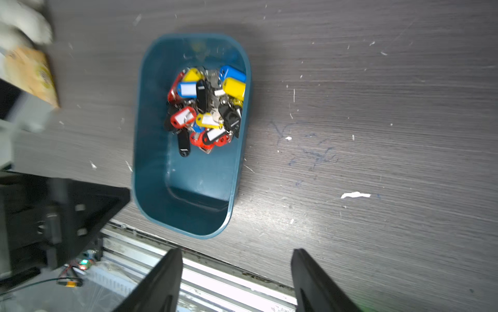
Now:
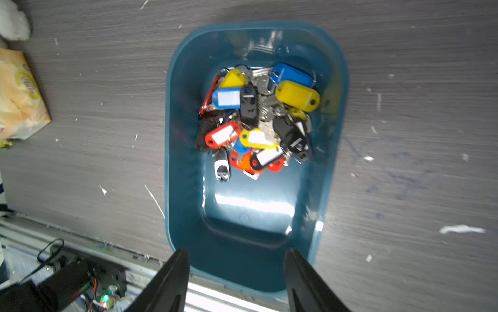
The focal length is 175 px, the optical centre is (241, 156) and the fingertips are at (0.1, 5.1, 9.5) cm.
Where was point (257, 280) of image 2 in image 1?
[199, 230]
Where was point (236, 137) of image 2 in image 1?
[194, 119]
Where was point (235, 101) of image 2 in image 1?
[193, 92]
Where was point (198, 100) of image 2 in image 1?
[166, 90]
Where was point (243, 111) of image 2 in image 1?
[198, 99]
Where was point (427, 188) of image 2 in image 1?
[329, 161]
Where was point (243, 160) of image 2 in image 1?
[198, 138]
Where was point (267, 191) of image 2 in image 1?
[216, 164]
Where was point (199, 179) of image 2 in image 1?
[165, 154]
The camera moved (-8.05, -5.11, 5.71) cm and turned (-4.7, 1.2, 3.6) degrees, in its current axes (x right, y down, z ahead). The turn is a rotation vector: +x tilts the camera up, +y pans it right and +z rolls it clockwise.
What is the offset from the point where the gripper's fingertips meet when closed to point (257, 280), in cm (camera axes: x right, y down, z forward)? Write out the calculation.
In image 1: (199, 230)
Lens distortion: small
With the camera's turn undone = (199, 230) rotated by (4.7, -1.2, -3.6) degrees = (201, 216)
Shift in y = 216 − 280 = -64 px
Pixels from centre = 216 − 156 = 60 px
Depth = (focal length × move down − pixels from centre × move ahead) / shift = (175 × (-5.11) − 60 × 5.71) / (-64) = (-894.25 − 342.6) / (-64) = -1236.85 / (-64) = 19.3 cm
Right of the camera ≈ 1.8 cm
Down from the camera ≈ 12.7 cm
Offset = (right, down, depth) − fingertips = (1.8, 12.7, 19.3) − (0.1, 5.1, 9.5) = (1.7, 7.6, 9.8) cm
If I closed now, would that point be between the fingertips? no
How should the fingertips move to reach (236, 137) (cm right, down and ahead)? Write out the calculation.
In image 1: (194, 119)
Lens distortion: small
With the camera's turn undone = (194, 119) rotated by (4.7, -1.2, -3.6) degrees = (186, 107)
Shift in x = 186 − 236 = -50 px
Pixels from centre = 186 − 241 = -55 px
Depth = (focal length × move right − pixels from centre × move ahead) / shift = (175 × (-8.05) − (-55) × 5.71) / (-50) = (-1408.75 − (-314.05)) / (-50) = -1094.7 / (-50) = 21.9 cm
Right of the camera = (x − centre x) × depth / focal length = (236 − 241) × 21.9 / 175 = -0.6 cm
Down from the camera = (y − centre y) × depth / focal length = (137 − 156) × 21.9 / 175 = -2.4 cm
Offset = (right, down, depth) − fingertips = (-0.6, -2.4, 21.9) − (0.1, 5.1, 9.5) = (-0.7, -7.5, 12.4) cm
If I closed now, would that point be between the fingertips? no
